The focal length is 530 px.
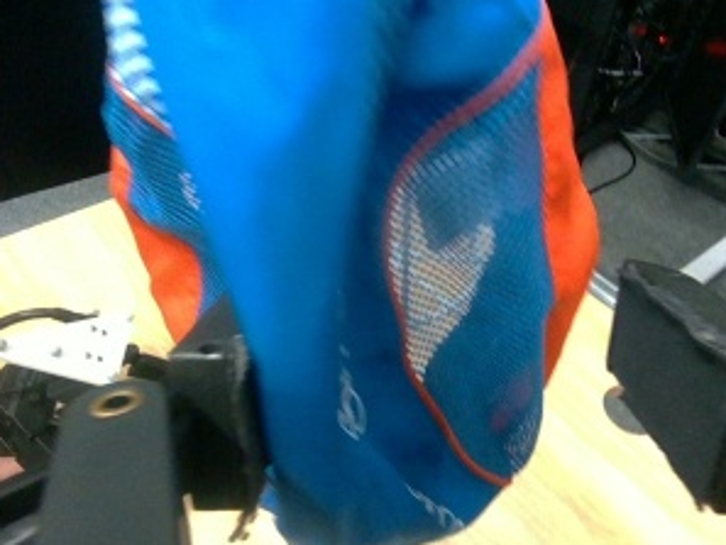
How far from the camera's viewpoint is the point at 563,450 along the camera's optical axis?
424 mm

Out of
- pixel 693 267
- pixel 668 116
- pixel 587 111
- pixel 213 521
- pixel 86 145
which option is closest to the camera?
pixel 213 521

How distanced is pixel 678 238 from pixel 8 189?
1.94m

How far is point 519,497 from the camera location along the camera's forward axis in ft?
1.31

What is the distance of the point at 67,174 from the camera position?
61.95 inches

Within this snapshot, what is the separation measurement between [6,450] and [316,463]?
39.9cm

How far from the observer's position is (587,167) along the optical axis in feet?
6.06

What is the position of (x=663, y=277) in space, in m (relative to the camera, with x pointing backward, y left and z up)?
(-0.088, -0.052, -0.001)

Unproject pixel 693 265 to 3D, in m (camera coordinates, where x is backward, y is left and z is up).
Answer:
(-1.442, -0.943, 0.021)

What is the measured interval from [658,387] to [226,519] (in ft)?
1.24

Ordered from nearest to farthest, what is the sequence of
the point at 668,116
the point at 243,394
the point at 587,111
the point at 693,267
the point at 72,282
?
the point at 243,394
the point at 72,282
the point at 693,267
the point at 587,111
the point at 668,116

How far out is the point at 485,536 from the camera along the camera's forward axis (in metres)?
0.38

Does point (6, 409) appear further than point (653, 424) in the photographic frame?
Yes

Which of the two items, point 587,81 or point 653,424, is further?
point 587,81

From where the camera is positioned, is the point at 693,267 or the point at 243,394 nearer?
the point at 243,394

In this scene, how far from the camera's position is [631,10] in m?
1.70

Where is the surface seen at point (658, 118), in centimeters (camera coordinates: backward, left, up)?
(-204.6, -119.3, 62.2)

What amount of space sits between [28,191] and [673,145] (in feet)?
6.91

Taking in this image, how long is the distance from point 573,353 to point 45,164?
1531 mm

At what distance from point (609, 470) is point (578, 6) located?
1.54 meters

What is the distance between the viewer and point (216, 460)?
0.07 meters

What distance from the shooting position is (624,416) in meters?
0.44

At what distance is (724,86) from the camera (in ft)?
4.76
